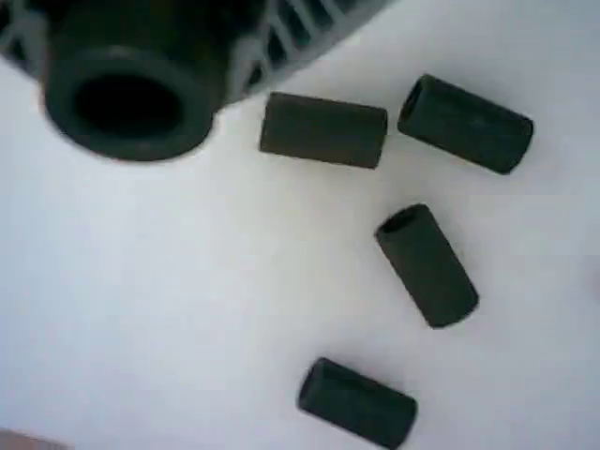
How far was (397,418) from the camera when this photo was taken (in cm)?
22.7

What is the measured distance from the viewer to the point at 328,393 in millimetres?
227

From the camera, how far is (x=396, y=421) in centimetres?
22.7

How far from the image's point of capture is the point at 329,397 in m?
0.226
